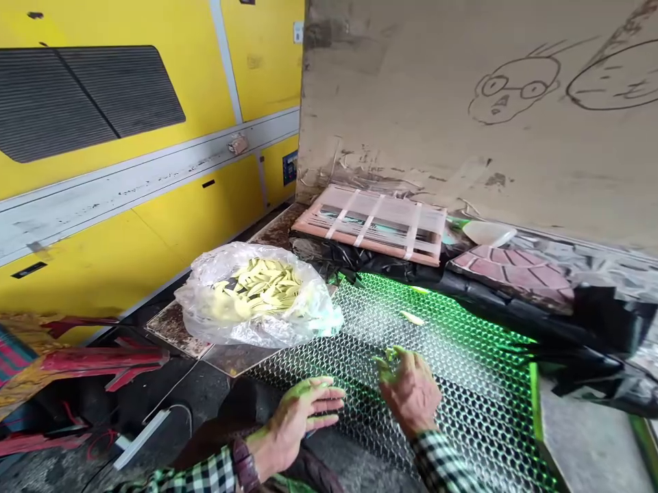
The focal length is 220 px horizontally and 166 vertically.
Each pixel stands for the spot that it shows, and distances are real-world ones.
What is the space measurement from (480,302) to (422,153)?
1.335 ft

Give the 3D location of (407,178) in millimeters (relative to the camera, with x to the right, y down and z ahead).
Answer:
(180, -213, 550)

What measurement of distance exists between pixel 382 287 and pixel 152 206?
99.3cm

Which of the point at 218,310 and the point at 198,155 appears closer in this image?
the point at 218,310

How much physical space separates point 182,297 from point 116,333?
1.11 meters

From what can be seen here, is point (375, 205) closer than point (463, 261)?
No

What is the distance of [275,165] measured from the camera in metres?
1.46

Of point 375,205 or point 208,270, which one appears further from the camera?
point 375,205

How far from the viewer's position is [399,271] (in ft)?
1.44

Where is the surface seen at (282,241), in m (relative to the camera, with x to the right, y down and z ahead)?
(-0.139, -0.017, 0.609)

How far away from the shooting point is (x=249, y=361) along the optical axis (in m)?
0.39

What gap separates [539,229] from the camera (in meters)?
0.55

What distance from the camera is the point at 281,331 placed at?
368 mm

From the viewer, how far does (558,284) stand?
1.436 feet

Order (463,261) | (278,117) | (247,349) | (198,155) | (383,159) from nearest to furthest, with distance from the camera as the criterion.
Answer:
(247,349) < (463,261) < (383,159) < (198,155) < (278,117)

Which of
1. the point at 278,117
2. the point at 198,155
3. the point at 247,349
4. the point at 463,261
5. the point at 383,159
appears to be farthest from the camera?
the point at 278,117

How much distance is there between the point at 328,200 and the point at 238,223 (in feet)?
3.60

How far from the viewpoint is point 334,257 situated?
1.546 ft

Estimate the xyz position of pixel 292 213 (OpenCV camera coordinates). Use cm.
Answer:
(-12.7, -14.5, 71.8)

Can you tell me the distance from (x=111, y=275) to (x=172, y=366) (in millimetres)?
730

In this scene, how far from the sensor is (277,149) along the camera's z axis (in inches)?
53.87

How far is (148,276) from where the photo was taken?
958mm

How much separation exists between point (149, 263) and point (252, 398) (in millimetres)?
882
